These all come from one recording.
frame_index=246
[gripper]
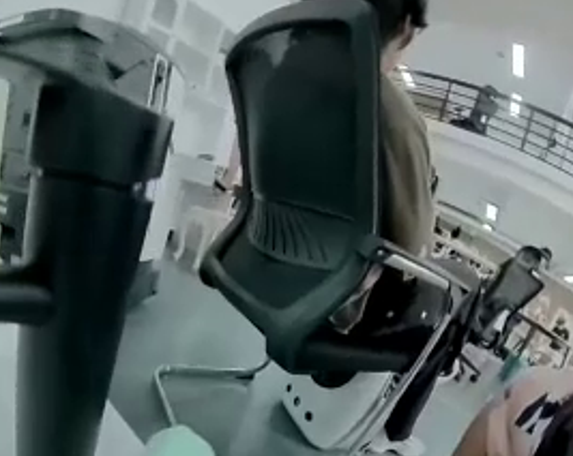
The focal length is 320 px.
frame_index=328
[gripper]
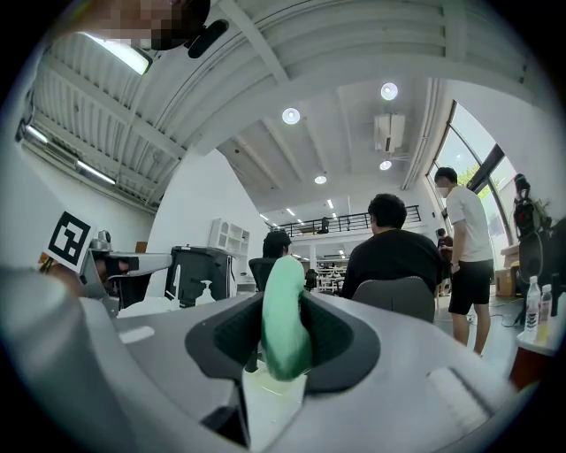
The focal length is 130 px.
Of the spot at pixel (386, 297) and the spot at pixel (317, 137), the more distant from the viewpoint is the spot at pixel (317, 137).
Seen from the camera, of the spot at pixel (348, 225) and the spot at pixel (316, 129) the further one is the spot at pixel (348, 225).
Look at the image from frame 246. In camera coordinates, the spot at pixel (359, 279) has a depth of 0.585 m.
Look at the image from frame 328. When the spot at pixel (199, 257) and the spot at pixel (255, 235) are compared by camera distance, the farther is the spot at pixel (255, 235).
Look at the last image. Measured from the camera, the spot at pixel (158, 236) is 1.130 m away.
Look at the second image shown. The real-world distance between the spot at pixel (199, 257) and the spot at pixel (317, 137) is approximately 5.372 m.
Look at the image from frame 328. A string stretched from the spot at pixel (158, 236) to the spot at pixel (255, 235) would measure 2.722 m.
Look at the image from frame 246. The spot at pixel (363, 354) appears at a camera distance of 0.672 m.
